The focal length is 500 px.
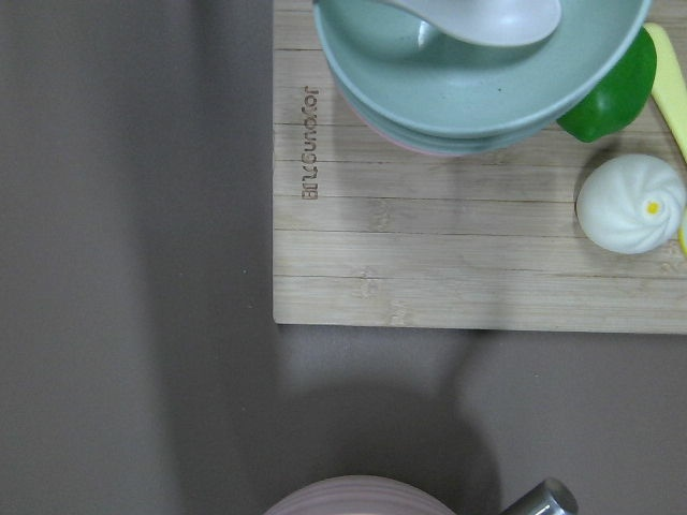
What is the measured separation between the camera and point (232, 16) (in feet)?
1.05

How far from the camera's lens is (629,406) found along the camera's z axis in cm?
35.3

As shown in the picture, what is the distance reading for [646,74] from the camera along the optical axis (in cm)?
25.7

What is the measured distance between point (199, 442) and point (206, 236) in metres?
0.15

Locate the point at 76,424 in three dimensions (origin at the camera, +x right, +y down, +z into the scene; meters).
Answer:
(-0.199, 0.125, 0.368)

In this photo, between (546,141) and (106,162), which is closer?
(546,141)

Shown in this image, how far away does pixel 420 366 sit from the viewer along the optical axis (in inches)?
13.91

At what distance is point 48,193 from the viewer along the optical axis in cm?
34.2

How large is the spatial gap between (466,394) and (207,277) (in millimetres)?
202

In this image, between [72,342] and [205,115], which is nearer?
[205,115]

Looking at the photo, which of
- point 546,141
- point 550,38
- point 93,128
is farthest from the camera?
point 93,128

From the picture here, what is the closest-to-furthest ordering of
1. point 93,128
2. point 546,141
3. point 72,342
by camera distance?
point 546,141 → point 93,128 → point 72,342

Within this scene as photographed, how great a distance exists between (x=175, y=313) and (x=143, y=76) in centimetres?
16.2

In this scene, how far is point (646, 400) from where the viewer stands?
13.85 inches

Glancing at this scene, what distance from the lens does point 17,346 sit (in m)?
0.36

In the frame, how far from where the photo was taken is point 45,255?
0.35 metres

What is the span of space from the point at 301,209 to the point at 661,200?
211mm

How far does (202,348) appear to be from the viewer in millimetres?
356

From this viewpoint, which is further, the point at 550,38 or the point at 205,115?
the point at 205,115

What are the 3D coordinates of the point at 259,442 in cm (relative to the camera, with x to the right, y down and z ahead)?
(-6.3, 13.8, 36.6)

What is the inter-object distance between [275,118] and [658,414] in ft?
1.11

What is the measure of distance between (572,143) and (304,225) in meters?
0.18

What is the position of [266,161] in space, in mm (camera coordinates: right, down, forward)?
(-53, -64, 334)
